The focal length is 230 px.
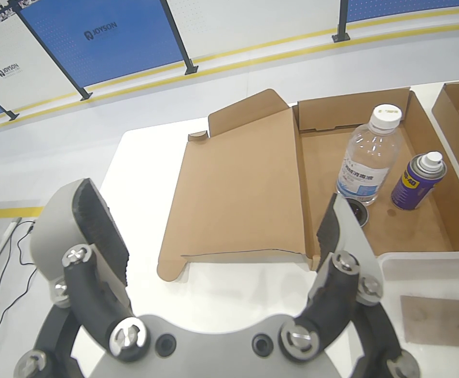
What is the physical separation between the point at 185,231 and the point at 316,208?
0.244m

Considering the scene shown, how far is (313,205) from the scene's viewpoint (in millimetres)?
424

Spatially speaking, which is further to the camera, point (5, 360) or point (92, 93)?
point (92, 93)

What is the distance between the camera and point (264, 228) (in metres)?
0.371

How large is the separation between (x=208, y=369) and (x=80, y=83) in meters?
3.512

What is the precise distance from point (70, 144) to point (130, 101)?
746 millimetres

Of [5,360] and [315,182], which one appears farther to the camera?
[5,360]

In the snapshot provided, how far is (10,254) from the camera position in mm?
1503

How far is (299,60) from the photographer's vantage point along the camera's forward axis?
6.673ft

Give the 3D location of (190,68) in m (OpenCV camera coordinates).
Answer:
(-0.419, -1.282, 2.391)

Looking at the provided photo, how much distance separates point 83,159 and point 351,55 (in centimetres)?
250.1

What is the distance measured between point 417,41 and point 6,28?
3953 mm

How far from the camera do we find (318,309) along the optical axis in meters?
0.075

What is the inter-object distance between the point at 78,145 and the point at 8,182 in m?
0.834

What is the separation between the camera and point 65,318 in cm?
7.4

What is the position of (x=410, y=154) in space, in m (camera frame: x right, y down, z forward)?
(0.333, -0.063, 0.429)

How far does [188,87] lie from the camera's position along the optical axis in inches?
87.74

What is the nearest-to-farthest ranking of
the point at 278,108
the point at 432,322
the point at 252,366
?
1. the point at 252,366
2. the point at 432,322
3. the point at 278,108

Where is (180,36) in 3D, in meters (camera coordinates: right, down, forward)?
(-0.475, -1.514, 2.188)

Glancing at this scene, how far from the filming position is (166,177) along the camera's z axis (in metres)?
0.547

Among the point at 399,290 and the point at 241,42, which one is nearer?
the point at 399,290

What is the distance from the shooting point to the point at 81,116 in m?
2.470

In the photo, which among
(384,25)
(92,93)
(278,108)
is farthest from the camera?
(92,93)
